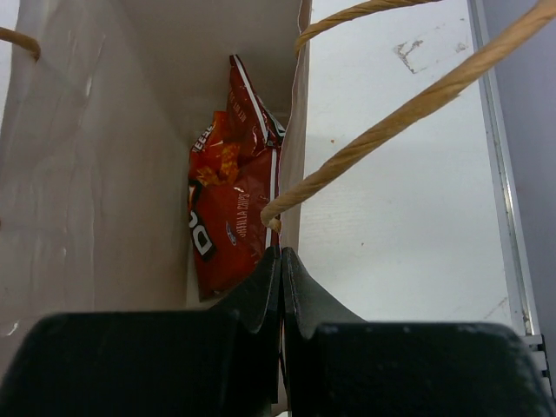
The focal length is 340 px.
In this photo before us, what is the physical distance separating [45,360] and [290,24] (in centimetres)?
23.2

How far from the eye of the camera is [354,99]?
16.66 inches

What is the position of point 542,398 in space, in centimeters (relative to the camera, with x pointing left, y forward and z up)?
(-2.2, 2.9, -1.6)

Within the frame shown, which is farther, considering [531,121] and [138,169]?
[531,121]

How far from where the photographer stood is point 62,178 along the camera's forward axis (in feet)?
0.607

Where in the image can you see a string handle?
[391, 122]

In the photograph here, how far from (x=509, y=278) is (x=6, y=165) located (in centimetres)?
47.6

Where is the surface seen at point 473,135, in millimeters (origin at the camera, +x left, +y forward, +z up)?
(-235, 423, 99)

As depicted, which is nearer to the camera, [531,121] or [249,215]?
[249,215]

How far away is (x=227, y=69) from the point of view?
0.260 meters

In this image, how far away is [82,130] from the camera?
19.7 centimetres

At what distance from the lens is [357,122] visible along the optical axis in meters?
0.419

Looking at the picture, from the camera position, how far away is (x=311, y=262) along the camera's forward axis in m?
0.391

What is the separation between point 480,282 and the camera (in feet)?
1.299

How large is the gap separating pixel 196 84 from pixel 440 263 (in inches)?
12.80

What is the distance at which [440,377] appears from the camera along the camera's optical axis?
30 mm

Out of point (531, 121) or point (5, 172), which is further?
point (531, 121)

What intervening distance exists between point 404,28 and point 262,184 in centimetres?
35.6
